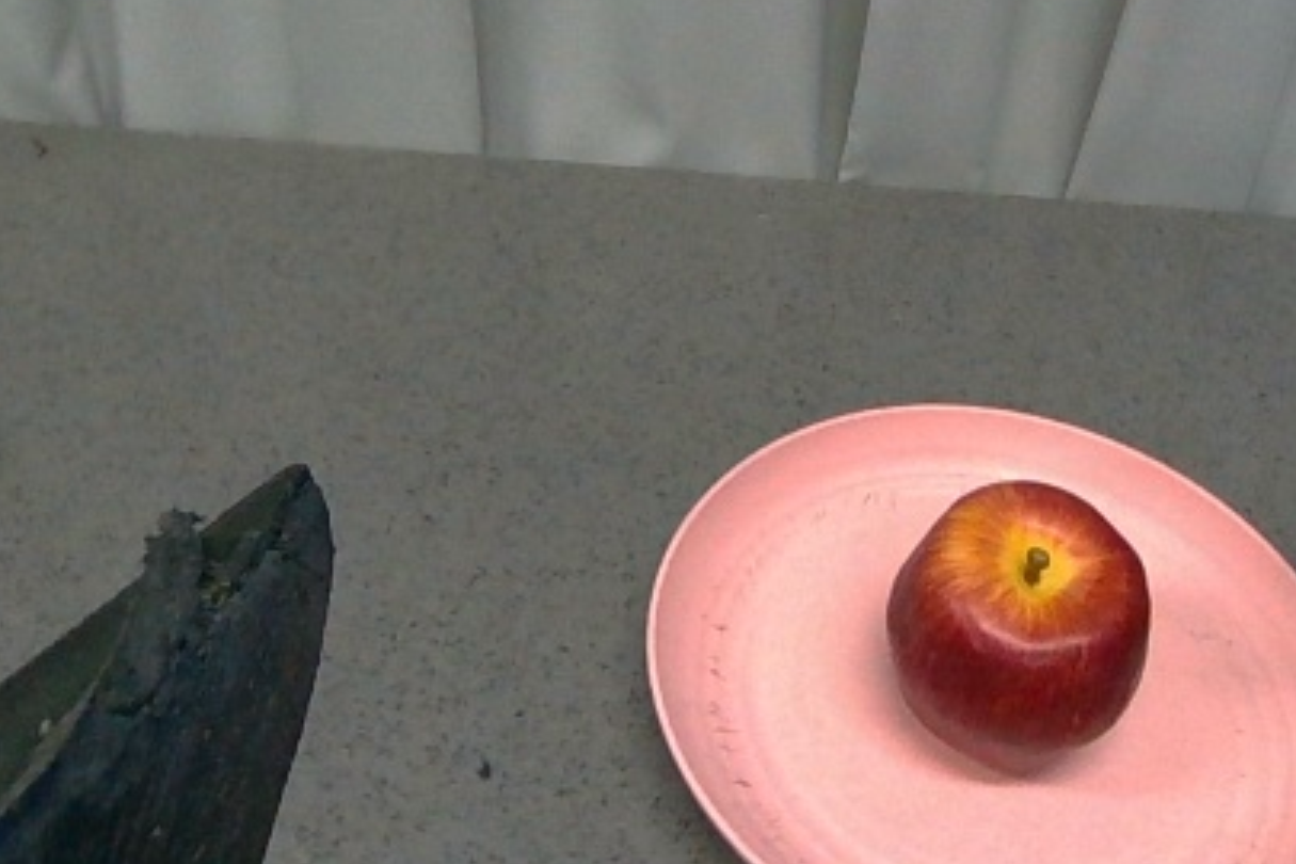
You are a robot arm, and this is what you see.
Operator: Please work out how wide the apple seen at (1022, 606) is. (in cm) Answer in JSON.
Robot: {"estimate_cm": 8.2}
